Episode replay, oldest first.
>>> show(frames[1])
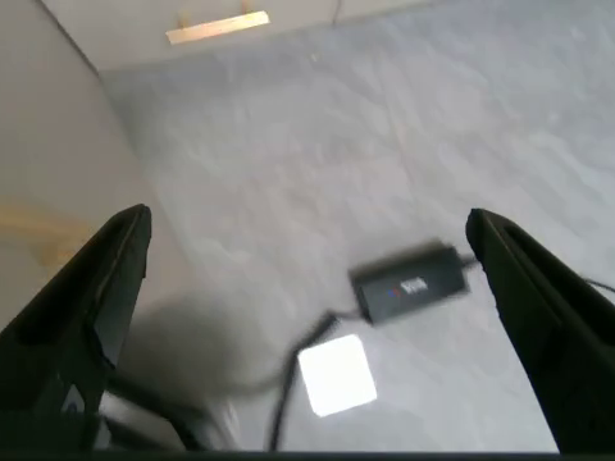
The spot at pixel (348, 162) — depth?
815 mm
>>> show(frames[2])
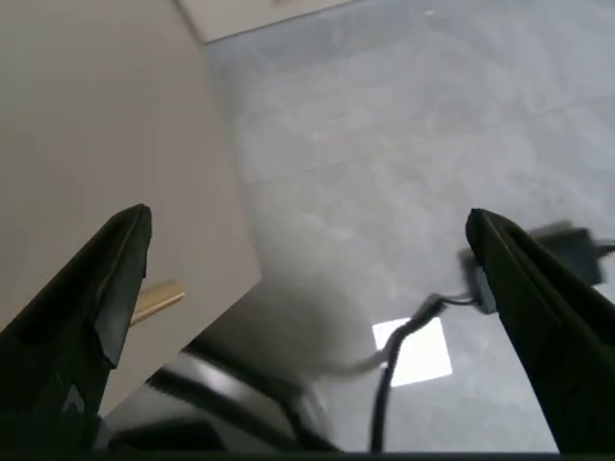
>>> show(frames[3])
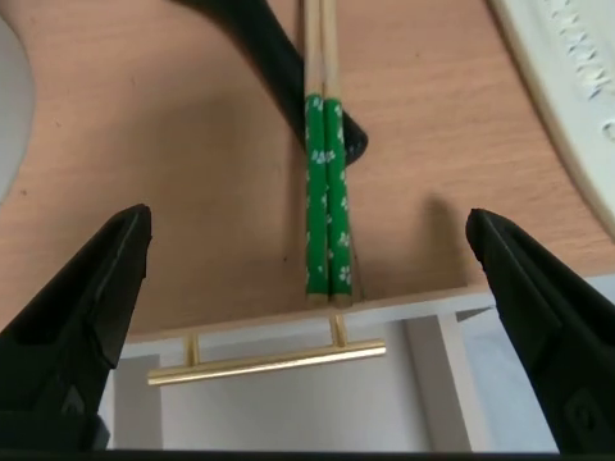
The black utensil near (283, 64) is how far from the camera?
154 mm
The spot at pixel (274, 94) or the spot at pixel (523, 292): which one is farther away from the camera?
the spot at pixel (274, 94)
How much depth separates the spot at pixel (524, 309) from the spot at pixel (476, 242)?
25 mm
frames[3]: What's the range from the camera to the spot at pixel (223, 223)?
142 mm
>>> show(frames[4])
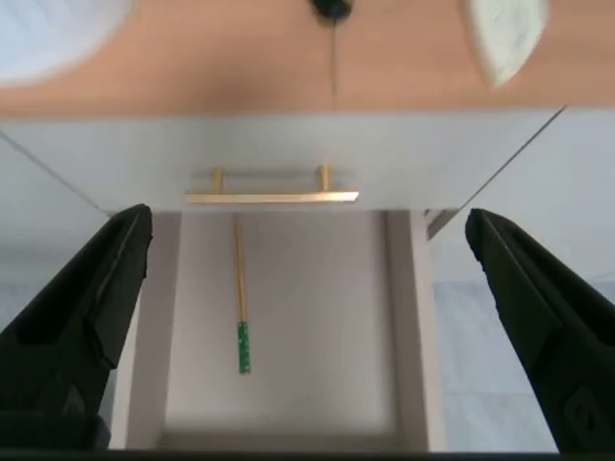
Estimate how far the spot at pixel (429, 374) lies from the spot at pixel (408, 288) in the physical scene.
100 mm
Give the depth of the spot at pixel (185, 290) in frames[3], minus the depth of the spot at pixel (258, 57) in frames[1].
-671 mm
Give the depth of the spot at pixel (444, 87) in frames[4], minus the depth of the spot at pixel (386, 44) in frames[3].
62 mm
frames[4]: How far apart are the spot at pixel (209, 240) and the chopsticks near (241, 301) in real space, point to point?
103 mm
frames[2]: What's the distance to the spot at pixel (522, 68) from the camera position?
736 mm
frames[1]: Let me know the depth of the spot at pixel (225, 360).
768 mm
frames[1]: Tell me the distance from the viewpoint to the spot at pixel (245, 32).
685 mm
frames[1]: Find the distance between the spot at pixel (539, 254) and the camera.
112 mm
